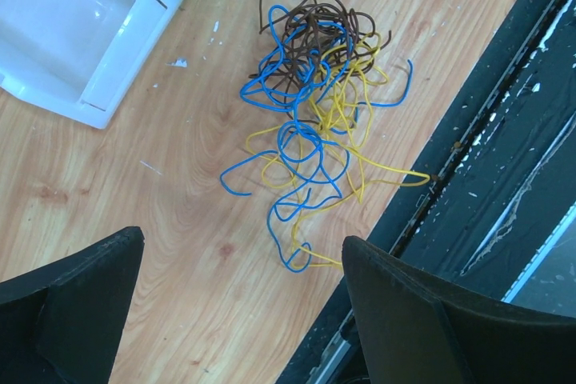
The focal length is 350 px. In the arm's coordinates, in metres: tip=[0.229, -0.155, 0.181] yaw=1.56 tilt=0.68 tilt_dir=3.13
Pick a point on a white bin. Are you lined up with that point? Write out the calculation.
White bin: pixel (42, 48)
Spot straight below the gripper: (244, 179)
Offset right in the picture ≈ -0.169 m
Offset up in the picture ≈ 0.109 m
Picture right, in the arm's axes = (cos(yaw), sin(yaw)) = (cos(1.56), sin(1.56)) = (0.011, 1.000)
Picture up, in the arm's axes = (-sin(yaw), cos(yaw)) = (-1.000, 0.011)
Move = offset right · picture right + offset up · picture up = -0.169 · (0.011, 1.000) + 0.109 · (-1.000, 0.011) = (-0.111, -0.168) m
New position = tip + move = (0.229, -0.155) + (-0.111, -0.168) = (0.118, -0.323) m
Length of the move = √((-0.111)² + (-0.168)²) = 0.201 m
Lined up (within 0.02 m)? 0.201 ≥ 0.02, so no
